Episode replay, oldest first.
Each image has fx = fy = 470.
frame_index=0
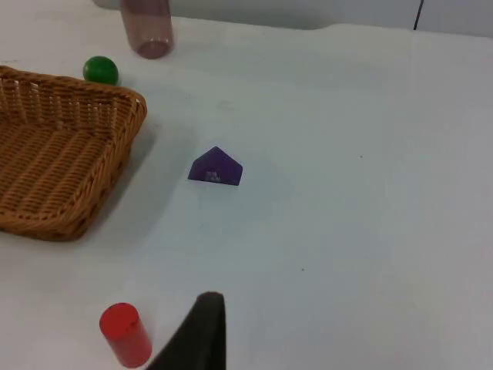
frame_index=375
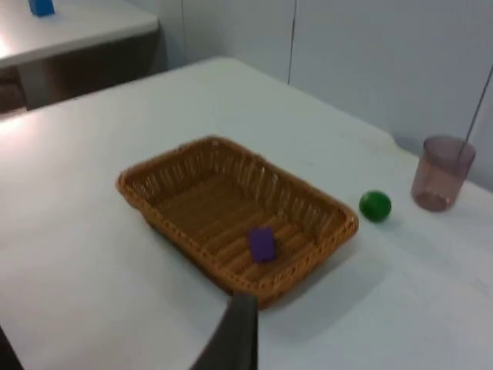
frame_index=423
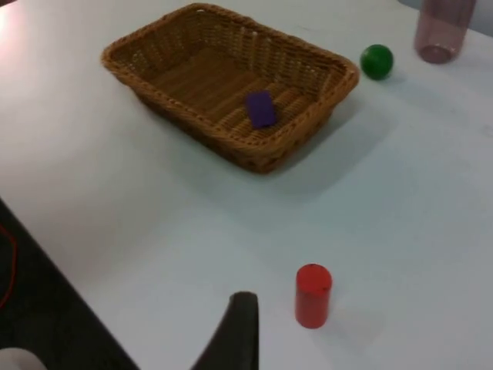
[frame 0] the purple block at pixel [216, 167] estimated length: 0.054 metres
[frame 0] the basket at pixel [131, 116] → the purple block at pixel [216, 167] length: 0.104 metres
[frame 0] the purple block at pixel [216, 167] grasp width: 0.037 metres
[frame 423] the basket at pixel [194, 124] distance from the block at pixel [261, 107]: 0.102 metres
